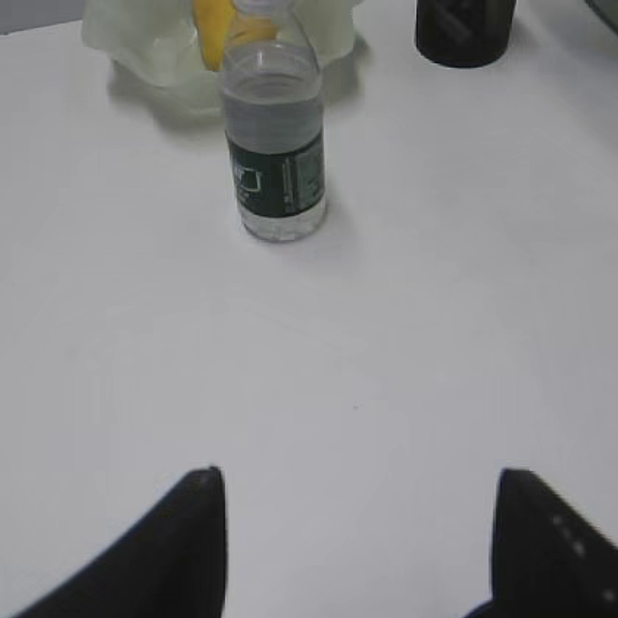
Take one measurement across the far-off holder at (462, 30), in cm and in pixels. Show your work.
Actual size ≈ 7.5 cm
Opposite edges: (415, 34), (509, 34)
Apparent size = 509 - 415 = 94 px
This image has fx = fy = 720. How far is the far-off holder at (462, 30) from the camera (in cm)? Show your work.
Distance from the camera = focal length × actual size / apparent size = 720 × 7.5 / 94 = 57.4 cm
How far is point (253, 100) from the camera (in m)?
0.391
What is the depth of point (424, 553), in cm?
34.9
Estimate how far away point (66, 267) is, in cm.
46.1
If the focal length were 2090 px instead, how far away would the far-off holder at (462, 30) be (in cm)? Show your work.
Distance from the camera = focal length × actual size / apparent size = 2090 × 7.5 / 94 = 166.8 cm
